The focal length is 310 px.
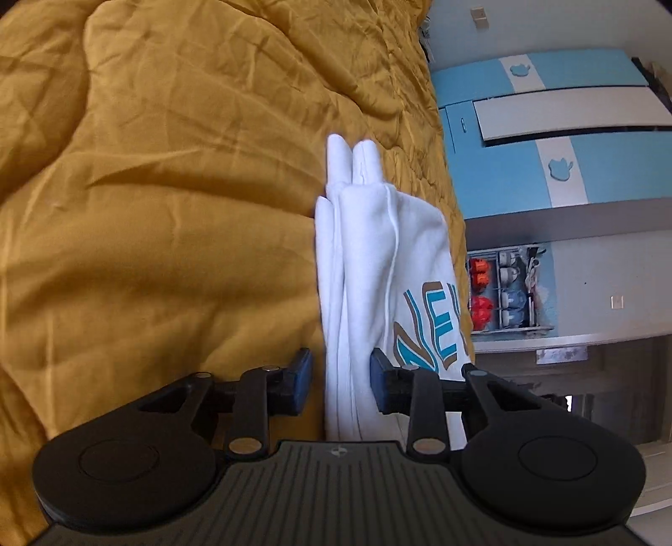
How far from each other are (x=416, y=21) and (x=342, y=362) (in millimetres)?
1314

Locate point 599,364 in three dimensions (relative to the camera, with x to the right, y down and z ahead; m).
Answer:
(2.428, 0.766, 2.093)

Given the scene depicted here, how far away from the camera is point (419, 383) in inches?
3.54

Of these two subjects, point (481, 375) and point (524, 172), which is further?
point (524, 172)

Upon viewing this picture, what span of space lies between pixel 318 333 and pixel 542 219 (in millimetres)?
1777

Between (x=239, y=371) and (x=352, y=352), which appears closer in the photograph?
(x=239, y=371)

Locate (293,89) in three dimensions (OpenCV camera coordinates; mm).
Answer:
(-27, -114, 160)

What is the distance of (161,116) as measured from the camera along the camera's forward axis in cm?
9.0

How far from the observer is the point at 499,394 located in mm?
82

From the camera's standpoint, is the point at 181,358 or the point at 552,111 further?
the point at 552,111

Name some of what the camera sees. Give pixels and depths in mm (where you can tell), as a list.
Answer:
- rumpled mustard duvet (168,210): 93 mm
- rack (504,290): 1730 mm
- folded white shirt (370,261)

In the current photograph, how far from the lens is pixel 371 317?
0.164m

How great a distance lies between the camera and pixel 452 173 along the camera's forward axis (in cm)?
164.3

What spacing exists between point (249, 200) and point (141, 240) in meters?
0.055

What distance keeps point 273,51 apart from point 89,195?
0.136 m

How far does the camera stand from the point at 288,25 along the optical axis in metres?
0.162

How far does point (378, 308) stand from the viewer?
17.0 cm

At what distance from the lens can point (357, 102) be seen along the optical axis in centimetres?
24.9
